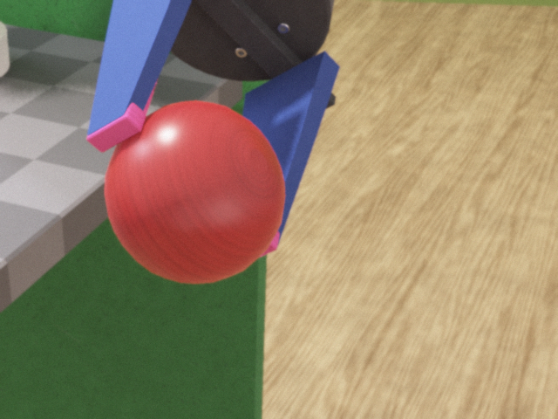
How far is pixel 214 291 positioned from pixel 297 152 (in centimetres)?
57.9

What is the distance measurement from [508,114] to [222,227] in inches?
99.00

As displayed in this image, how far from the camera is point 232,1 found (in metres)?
0.421

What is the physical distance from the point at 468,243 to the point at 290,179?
6.018 ft

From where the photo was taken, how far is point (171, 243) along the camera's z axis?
1.106 ft

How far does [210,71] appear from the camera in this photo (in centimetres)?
45.7

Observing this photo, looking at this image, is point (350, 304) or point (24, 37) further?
point (350, 304)

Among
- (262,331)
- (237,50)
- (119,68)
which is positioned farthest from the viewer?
(262,331)

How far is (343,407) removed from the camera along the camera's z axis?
1.721 m

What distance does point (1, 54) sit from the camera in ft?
2.576

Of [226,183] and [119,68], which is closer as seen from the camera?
[226,183]

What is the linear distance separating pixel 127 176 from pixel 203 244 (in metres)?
0.032

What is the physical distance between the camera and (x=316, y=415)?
170.0 centimetres

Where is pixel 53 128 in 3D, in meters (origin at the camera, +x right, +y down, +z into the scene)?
(-0.151, -0.054, 0.723)

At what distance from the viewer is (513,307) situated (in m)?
1.986

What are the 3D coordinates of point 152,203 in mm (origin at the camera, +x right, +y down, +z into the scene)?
(-39, -2, 334)

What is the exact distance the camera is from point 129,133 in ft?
1.134

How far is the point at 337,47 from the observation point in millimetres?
3156

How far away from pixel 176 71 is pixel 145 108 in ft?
1.568

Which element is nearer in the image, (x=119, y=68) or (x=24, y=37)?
(x=119, y=68)

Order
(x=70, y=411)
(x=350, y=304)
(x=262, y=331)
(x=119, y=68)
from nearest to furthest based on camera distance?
(x=119, y=68) < (x=262, y=331) < (x=70, y=411) < (x=350, y=304)

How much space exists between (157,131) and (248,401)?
27.63 inches

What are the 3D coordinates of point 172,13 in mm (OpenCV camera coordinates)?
(-36, -67, 368)
